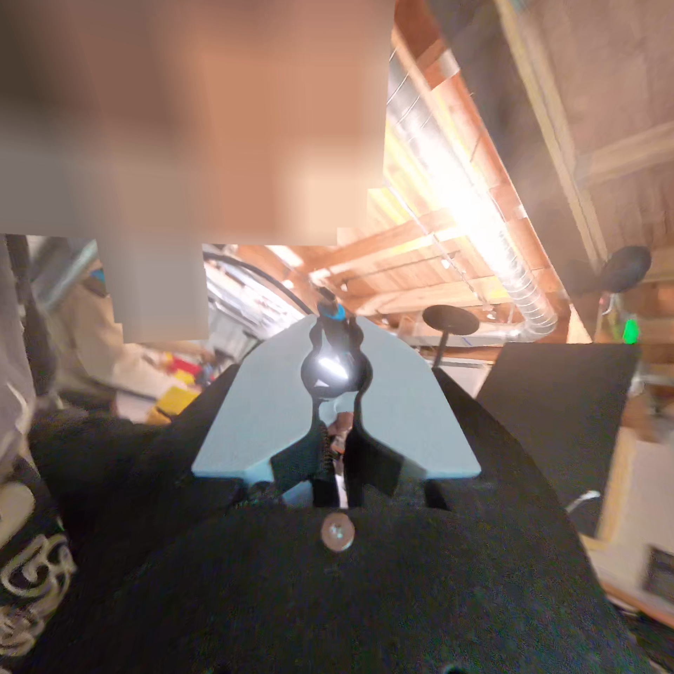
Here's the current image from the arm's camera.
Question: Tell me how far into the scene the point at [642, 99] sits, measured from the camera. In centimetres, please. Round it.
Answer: 179 centimetres

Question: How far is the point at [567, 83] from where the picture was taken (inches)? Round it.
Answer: 73 inches

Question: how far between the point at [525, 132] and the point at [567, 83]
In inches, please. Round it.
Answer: 30 inches

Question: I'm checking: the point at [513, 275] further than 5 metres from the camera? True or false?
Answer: false

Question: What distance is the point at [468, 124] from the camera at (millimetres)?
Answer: 2264 millimetres

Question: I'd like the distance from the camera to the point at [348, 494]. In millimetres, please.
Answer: 98 millimetres

